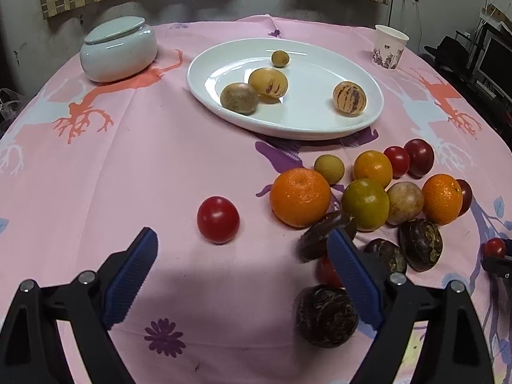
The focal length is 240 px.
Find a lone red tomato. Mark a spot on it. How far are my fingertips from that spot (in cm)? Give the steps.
Where the fingertips would meet: at (241, 226), depth ≈ 13.1 cm
Lone red tomato: at (218, 219), depth ≈ 15.3 cm
Forward = object depth - fingertip depth = 15.3 - 13.1 = 2.2 cm
Right of the fingertips ≈ -1.5 cm
Down from the fingertips ≈ 0.2 cm
Straight-line distance = sqrt(forward^2 + right^2 + down^2) = sqrt(2.2^2 + (-1.5)^2 + 0.2^2) = 2.7 cm
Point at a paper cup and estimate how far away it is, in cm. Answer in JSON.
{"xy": [389, 45], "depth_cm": 33.9}
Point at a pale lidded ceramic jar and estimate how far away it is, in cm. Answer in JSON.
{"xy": [118, 49], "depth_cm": 28.9}
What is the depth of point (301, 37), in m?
0.439
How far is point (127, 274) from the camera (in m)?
0.076
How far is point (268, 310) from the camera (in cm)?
13.3
